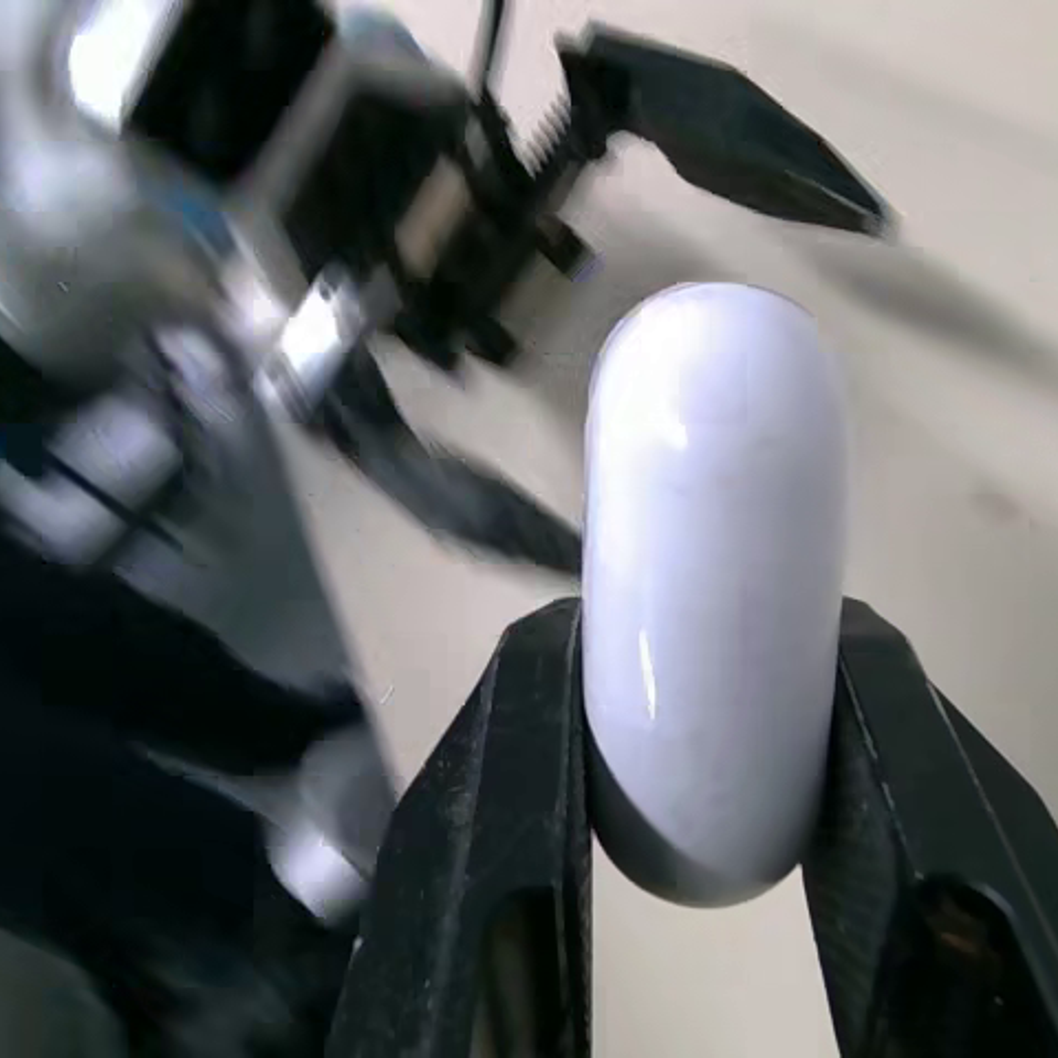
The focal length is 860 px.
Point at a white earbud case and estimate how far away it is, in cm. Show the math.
Location: (710, 587)
Edge pixels: (708, 905), (719, 283)
Apparent size = sqrt((719 - 708)**2 + (905 - 283)**2) = 622 px
True size ~ 5.0 cm
Distance = focal length * true size / apparent size = 860 * 5.0 / 622 = 6.9 cm
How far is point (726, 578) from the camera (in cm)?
6.4
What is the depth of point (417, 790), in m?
0.06
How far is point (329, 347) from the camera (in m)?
0.17
